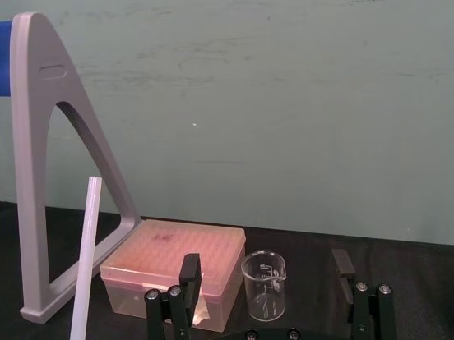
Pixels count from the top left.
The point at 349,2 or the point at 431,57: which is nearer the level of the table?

the point at 431,57

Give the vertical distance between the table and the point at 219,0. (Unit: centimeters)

29.3 cm

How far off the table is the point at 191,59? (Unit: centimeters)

18.8 cm

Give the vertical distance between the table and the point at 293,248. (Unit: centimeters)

0.0 cm

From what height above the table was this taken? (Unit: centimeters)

24.7 cm

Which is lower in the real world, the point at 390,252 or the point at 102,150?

the point at 390,252

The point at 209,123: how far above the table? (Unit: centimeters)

5.4 cm

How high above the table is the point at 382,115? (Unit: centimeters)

7.2 cm

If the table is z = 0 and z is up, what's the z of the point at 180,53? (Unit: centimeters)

20.1 cm

